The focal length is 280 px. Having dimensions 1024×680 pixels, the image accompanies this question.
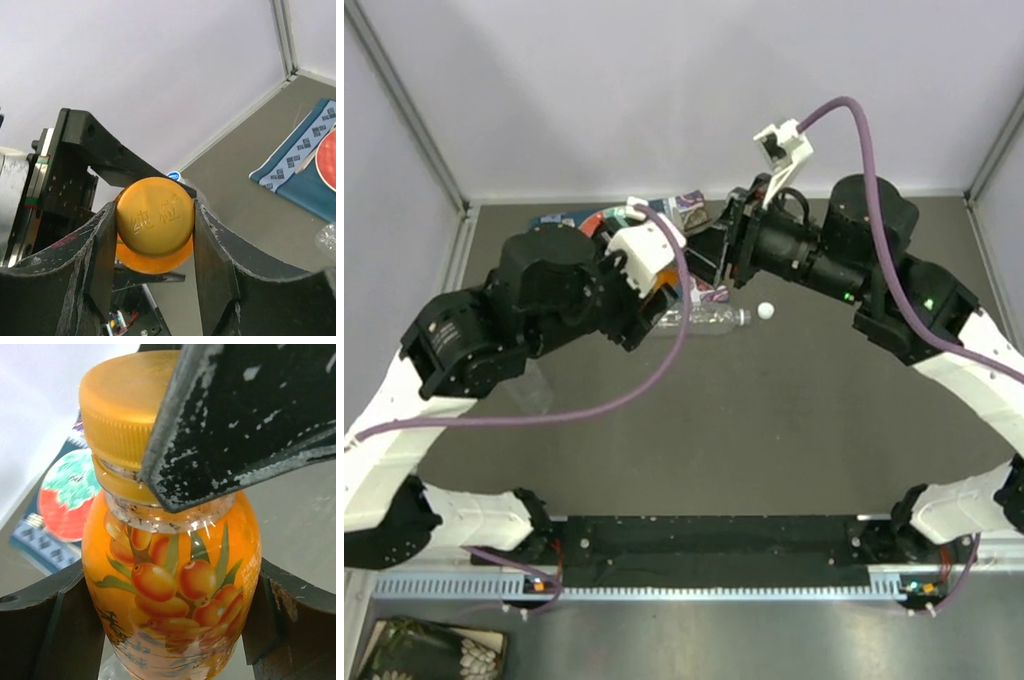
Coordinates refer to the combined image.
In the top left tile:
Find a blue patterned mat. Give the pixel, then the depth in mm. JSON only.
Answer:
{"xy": [291, 164], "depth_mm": 668}

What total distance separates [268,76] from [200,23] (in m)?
0.31

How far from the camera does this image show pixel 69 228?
0.17 metres

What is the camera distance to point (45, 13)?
0.54 meters

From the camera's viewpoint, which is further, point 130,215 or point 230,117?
point 230,117

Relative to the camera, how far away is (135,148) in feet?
2.63

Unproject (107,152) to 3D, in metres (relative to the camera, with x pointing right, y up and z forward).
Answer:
(-0.037, 0.009, 0.168)

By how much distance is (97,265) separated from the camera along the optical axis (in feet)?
0.28

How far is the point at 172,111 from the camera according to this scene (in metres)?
0.79

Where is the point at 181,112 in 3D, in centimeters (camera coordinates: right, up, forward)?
(3.9, 16.0, 80.7)

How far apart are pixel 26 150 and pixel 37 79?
0.577 feet

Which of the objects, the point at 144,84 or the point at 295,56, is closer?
the point at 144,84

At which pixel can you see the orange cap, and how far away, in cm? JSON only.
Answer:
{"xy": [154, 213], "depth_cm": 13.0}

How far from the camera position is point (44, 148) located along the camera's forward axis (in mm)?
154

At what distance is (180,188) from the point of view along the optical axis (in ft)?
0.44

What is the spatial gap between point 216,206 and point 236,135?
0.775 feet

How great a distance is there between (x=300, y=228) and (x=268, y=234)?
0.211ft

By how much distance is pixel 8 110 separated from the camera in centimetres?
59.9

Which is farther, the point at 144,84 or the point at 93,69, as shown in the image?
the point at 144,84
